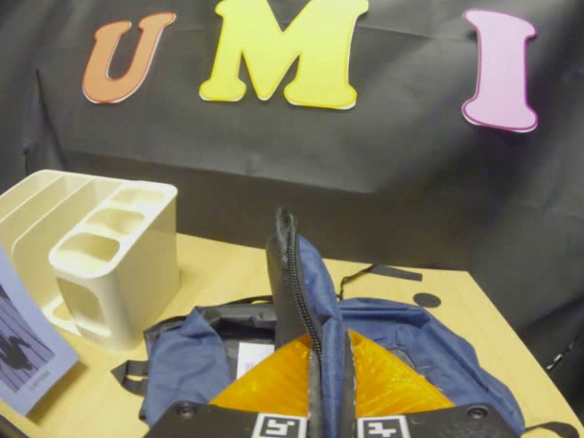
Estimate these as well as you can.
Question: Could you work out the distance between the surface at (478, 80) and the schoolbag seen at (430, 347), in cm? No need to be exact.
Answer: 54

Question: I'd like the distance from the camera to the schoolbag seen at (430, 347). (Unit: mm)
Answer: 340

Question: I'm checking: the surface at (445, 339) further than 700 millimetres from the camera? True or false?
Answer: False.

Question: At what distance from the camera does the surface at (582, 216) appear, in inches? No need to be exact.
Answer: 19

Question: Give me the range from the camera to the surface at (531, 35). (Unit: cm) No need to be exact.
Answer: 40

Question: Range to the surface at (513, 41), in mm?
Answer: 418

